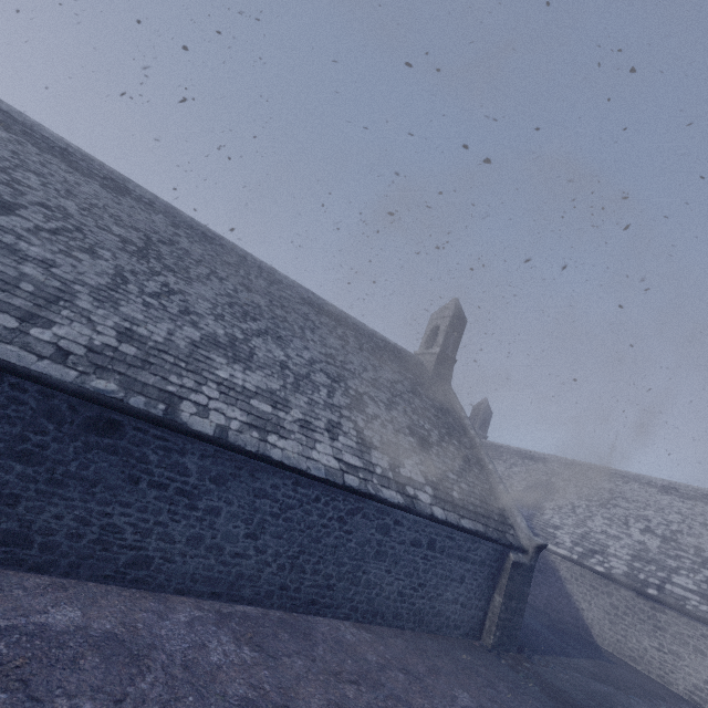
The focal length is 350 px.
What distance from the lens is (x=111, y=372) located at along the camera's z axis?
646 centimetres

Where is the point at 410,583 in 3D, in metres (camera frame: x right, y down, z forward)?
(1.50, 6.04, 9.31)

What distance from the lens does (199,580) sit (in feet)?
22.4

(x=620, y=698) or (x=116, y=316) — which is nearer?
(x=116, y=316)

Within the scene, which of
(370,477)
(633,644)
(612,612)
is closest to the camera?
(370,477)

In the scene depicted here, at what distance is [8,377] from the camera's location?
5.59 m

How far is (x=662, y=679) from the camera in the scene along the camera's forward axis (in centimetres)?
1377

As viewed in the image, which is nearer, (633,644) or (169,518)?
(169,518)

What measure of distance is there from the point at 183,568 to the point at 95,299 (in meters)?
5.68

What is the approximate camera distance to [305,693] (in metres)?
5.49

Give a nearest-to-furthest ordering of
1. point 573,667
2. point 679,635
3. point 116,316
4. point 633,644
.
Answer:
point 116,316 → point 573,667 → point 679,635 → point 633,644

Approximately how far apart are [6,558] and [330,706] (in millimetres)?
5506

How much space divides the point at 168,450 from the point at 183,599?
276cm

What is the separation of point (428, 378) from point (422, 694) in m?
11.5

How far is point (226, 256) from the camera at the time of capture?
506 inches

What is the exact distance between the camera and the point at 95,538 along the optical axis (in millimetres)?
6051

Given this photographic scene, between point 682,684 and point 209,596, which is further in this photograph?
point 682,684

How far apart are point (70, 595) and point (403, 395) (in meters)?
10.5

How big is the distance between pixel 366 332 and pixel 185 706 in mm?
13060

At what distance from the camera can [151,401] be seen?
6551 mm

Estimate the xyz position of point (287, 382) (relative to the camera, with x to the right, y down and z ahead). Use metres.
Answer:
(-1.81, 0.76, 9.59)

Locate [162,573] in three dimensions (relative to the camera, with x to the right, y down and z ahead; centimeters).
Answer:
(-353, 404, 652)

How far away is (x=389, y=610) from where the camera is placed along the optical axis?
29.4ft
